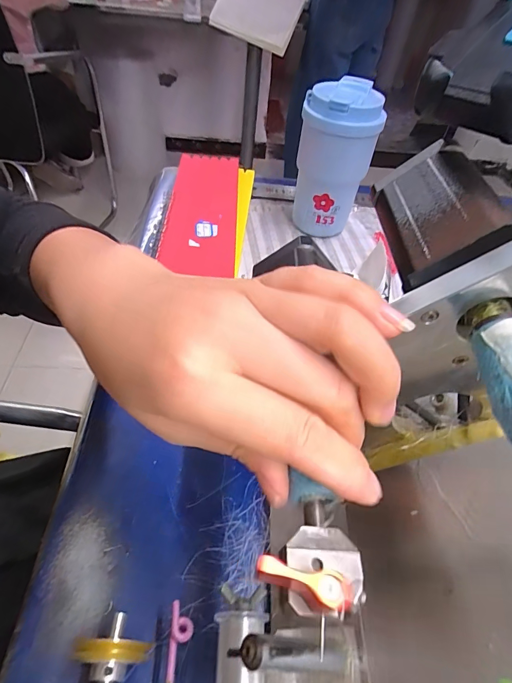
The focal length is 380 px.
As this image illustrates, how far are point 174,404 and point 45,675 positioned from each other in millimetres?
198

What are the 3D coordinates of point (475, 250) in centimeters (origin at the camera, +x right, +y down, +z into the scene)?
(7.1, -3.0, 12.3)

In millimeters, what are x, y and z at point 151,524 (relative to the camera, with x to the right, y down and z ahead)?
(-71, 125, 257)

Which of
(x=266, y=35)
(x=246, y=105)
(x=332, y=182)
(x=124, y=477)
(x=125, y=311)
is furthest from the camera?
(x=246, y=105)

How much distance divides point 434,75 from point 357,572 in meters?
0.183

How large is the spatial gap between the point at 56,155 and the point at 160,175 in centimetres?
127.6

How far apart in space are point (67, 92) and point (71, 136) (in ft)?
0.482

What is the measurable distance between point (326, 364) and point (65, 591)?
0.221 metres

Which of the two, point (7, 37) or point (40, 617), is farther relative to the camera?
point (7, 37)

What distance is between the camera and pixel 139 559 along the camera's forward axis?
24.3 cm

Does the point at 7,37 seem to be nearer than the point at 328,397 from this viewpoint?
No

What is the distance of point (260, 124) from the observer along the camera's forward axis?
5.665 ft

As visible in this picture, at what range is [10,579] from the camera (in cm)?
31.7

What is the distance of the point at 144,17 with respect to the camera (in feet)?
4.070

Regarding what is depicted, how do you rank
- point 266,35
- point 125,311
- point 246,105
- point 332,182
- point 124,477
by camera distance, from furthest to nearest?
point 246,105
point 266,35
point 332,182
point 124,477
point 125,311

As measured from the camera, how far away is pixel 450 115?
0.523ft

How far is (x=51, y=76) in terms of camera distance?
4.404 feet

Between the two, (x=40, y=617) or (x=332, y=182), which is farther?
(x=332, y=182)

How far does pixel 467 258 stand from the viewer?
0.407 ft

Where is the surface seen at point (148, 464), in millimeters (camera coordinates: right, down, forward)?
(-81, 92, 283)

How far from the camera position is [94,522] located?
0.830 ft

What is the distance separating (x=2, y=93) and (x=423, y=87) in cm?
131.4

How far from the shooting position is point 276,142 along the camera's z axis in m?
2.133
